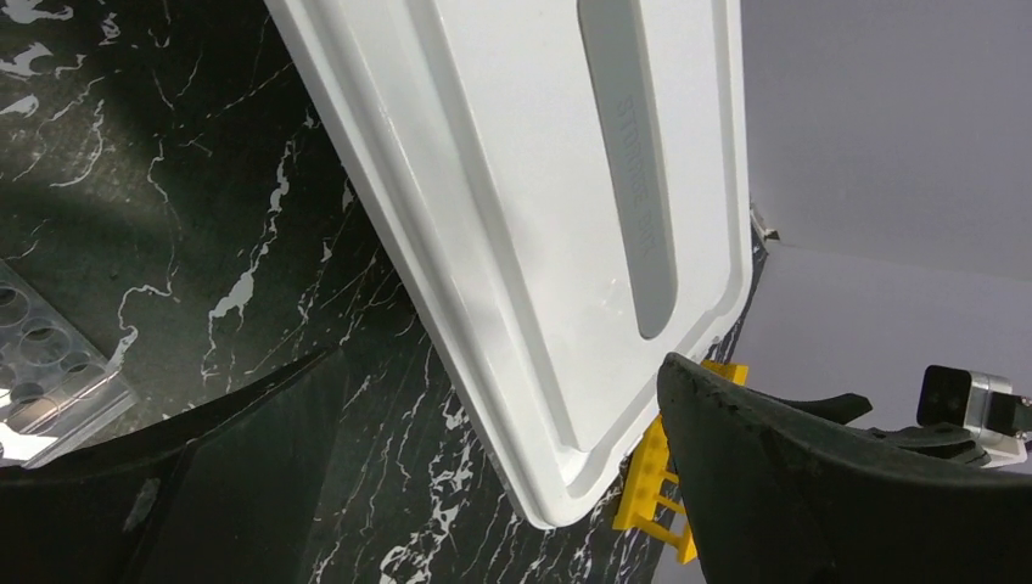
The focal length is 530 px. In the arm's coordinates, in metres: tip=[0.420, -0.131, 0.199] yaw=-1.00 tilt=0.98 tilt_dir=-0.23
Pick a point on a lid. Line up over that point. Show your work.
Lid: at (600, 240)
Where the gripper would land: (245, 270)
Gap right in the image ≈ 0.089 m
Gap up in the image ≈ 0.021 m
Image right, in the arm's axes = (cos(yaw), sin(yaw)) = (cos(-1.00), sin(-1.00)) = (0.540, -0.841)
Image up, in the arm's axes = (-sin(yaw), cos(yaw)) = (0.841, 0.540)
Move = gap right × image right + gap up × image up = 0.089 × (0.540, -0.841) + 0.021 × (0.841, 0.540) = (0.066, -0.064) m
Goal = tip + move = (0.420, -0.131) + (0.066, -0.064) = (0.486, -0.195) m
Distance to move = √(0.066² + (-0.064)²) = 0.092 m
Lined up to begin with (within 0.02 m)? 0.092 ≥ 0.02, so no
